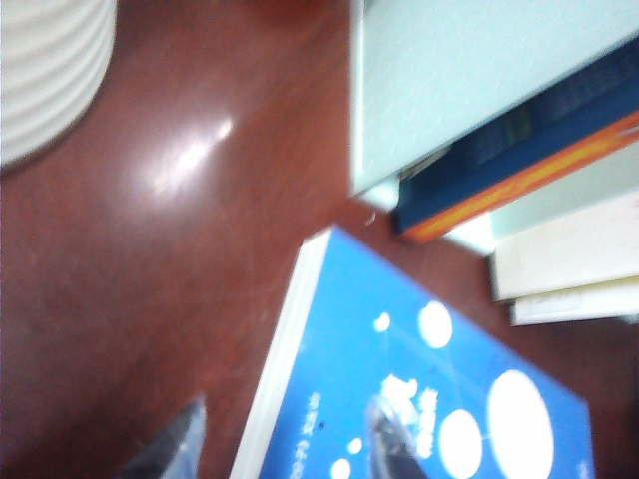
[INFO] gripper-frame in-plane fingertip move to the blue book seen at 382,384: right by 3 cm and down by 6 cm
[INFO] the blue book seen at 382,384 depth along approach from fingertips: 7 cm
